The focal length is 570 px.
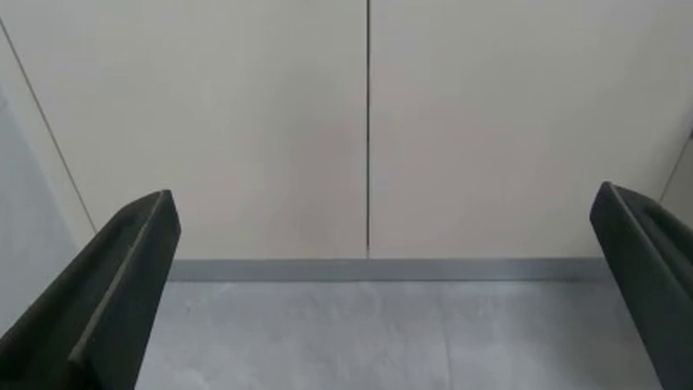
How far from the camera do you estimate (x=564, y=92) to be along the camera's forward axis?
0.670 metres

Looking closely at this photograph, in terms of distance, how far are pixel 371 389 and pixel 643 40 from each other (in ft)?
1.913

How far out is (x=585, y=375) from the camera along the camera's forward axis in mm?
834

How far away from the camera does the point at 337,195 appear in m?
0.780

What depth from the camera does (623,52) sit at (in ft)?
2.090

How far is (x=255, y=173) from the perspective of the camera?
2.467ft

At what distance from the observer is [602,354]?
863 millimetres

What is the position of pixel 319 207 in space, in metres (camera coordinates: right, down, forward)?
(-0.039, 0.019, 0.795)

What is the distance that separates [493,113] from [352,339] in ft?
1.401

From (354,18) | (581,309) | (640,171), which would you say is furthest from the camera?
(581,309)

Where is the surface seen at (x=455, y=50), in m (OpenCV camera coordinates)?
(0.121, -0.160, 0.636)

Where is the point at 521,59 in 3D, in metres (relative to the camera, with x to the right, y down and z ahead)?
(0.197, -0.152, 0.643)

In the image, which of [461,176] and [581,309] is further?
[581,309]

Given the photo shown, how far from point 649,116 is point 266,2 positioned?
1.562 feet

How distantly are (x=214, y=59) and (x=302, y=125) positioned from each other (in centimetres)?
12.9

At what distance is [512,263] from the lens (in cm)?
95.7

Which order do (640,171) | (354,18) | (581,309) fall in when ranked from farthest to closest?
1. (581,309)
2. (640,171)
3. (354,18)

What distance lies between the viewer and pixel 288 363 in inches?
34.13

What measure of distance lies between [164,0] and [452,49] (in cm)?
31.2

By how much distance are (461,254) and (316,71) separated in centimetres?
37.9

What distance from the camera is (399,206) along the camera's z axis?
2.610ft

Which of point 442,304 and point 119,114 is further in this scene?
point 442,304

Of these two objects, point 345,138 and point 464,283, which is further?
point 464,283
